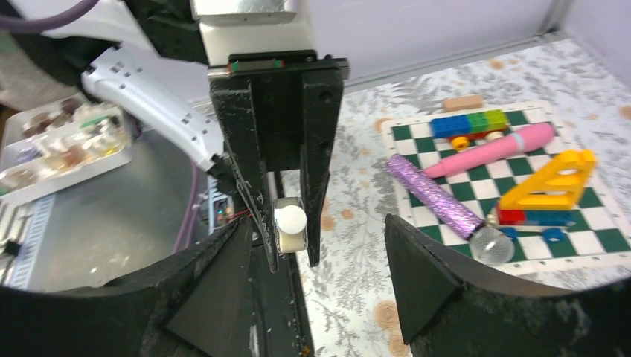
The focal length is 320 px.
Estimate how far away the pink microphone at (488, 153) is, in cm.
55.3
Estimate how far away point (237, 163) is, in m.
0.189
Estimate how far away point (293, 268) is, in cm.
52.1
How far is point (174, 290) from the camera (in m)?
0.071
